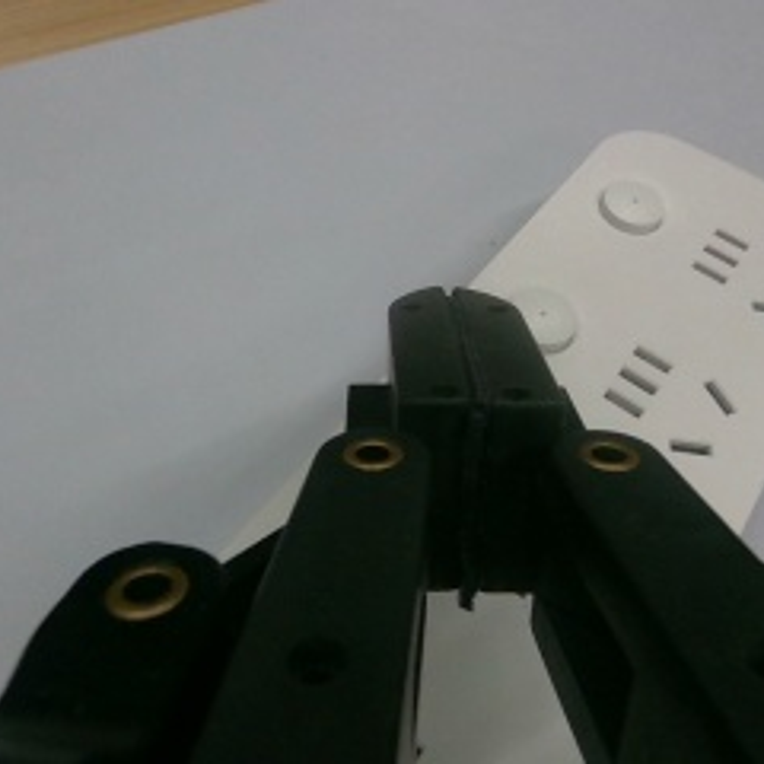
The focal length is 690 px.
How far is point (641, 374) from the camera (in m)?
0.134
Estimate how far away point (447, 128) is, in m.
0.220
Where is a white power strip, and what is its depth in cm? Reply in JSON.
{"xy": [676, 275], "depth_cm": 14.8}
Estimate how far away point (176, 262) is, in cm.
18.2
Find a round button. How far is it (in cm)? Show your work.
Pixel: (628, 198)
Opposite edges: (600, 208), (663, 208)
Apparent span = 663 - 600 = 63 px
True span ≈ 1.5 cm
Depth = focal length · true span / apparent span = 690 · 1.5 / 63 = 16.4 cm
